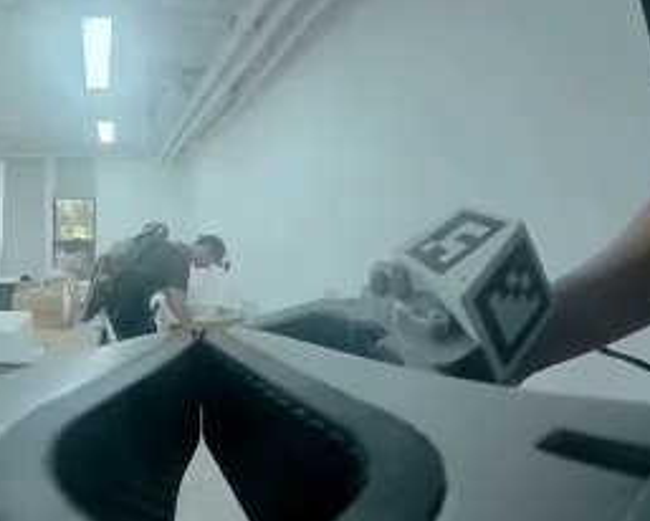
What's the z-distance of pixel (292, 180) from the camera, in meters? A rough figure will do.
It's about 2.70 m away.
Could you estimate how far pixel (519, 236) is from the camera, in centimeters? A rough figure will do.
21 cm.
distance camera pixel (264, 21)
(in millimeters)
It's about 1946 mm away.
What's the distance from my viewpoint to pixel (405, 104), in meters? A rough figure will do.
Maybe 1.72 m.
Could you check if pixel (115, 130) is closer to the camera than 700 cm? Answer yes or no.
Yes.
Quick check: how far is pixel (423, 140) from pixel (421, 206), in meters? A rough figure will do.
My estimate is 0.28 m.
